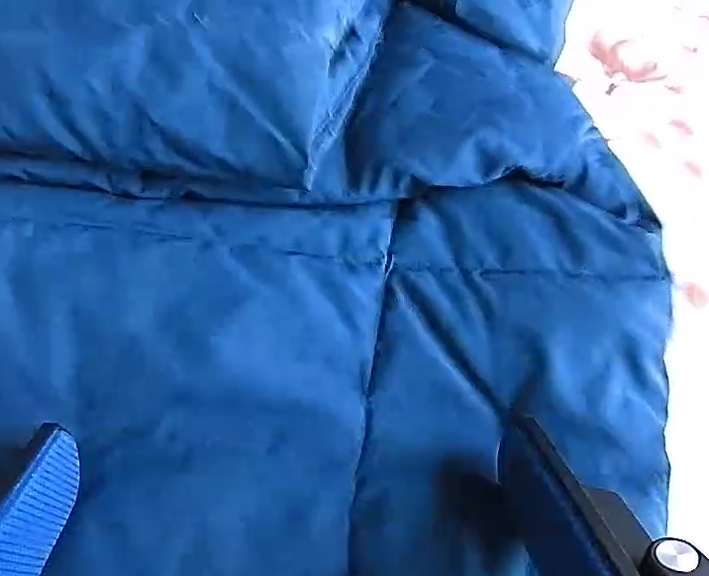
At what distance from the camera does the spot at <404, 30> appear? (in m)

Around 0.180 m.

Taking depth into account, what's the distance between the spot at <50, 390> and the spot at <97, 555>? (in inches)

Estimated: 1.5 in.

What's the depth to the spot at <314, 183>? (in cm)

Roughly 14.9 cm.

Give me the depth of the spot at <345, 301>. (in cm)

About 13.6 cm from the camera.

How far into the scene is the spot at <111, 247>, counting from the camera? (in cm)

Close to 14.0 cm.

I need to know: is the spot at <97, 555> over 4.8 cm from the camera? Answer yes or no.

yes

